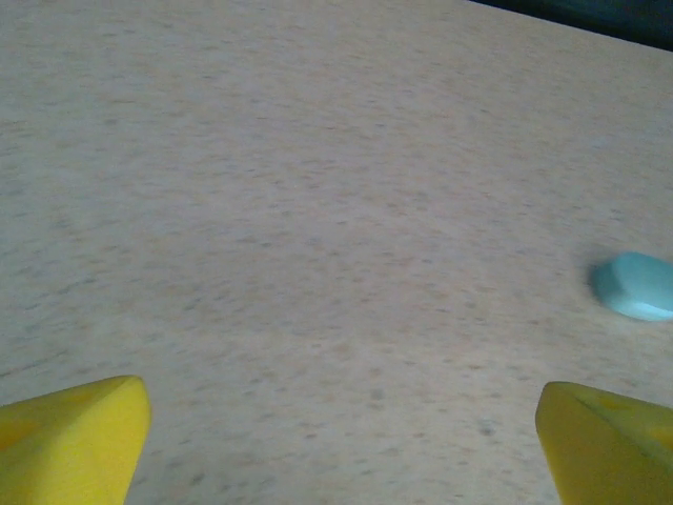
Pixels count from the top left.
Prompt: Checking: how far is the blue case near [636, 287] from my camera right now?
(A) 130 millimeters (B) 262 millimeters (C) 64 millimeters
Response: (B) 262 millimeters

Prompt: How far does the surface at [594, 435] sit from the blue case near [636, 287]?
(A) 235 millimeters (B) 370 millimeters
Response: (A) 235 millimeters

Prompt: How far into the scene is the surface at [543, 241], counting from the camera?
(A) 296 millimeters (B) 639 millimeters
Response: (A) 296 millimeters

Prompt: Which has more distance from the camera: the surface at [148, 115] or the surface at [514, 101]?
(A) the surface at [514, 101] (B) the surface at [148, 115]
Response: (A) the surface at [514, 101]

